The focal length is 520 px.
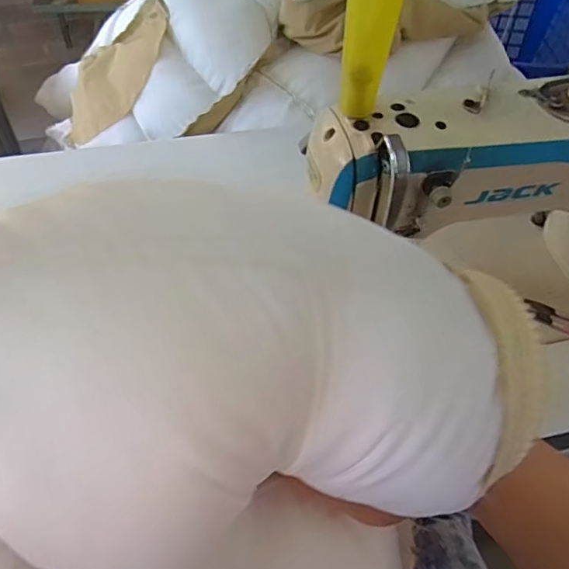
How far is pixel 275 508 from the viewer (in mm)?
167

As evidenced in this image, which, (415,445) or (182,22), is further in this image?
(182,22)

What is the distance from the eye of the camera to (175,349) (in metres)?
0.115

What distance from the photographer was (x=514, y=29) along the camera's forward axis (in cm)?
202.4

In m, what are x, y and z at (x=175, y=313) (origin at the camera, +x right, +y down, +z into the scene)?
(-0.025, 0.006, 0.119)

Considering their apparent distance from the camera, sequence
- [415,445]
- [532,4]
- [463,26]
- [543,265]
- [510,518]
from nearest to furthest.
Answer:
[415,445] < [510,518] < [543,265] < [463,26] < [532,4]

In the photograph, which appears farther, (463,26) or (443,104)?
(463,26)

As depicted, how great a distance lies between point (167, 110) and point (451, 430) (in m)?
0.688

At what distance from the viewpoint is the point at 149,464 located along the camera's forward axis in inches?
4.30

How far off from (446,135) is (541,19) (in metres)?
1.883

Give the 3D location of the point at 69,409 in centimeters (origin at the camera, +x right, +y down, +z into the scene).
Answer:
(-4.2, 2.4, 10.5)

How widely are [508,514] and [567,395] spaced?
320 millimetres

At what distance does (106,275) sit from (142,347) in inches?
0.83

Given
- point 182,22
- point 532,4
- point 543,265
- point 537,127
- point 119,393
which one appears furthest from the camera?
point 532,4

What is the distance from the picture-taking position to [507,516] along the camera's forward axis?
251mm

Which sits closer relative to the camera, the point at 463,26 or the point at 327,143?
the point at 327,143

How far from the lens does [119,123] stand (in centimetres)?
75.0

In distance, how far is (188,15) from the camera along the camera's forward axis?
67.2cm

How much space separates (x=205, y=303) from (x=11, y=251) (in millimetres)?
50

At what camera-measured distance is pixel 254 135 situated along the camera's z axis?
75.4 centimetres

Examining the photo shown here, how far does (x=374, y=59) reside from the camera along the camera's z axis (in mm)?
340

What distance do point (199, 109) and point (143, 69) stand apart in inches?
3.84

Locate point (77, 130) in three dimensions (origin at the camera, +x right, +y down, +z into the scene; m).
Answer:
(-0.332, -0.249, 0.800)
